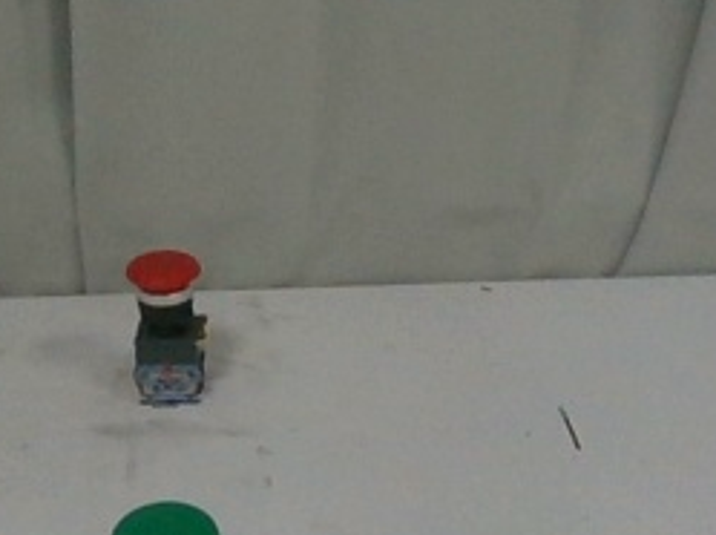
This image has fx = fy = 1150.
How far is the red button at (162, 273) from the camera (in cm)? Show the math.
Physical size ≈ 3.7 cm
Endpoints: (127, 273), (199, 273)
Size in the image = 199 - 127 = 72 px
Distance = focal length · physical size / size in the image = 1150 · 3.7 / 72 = 59.1 cm
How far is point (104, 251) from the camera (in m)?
0.693
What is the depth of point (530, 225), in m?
0.686
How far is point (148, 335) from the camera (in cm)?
59.0
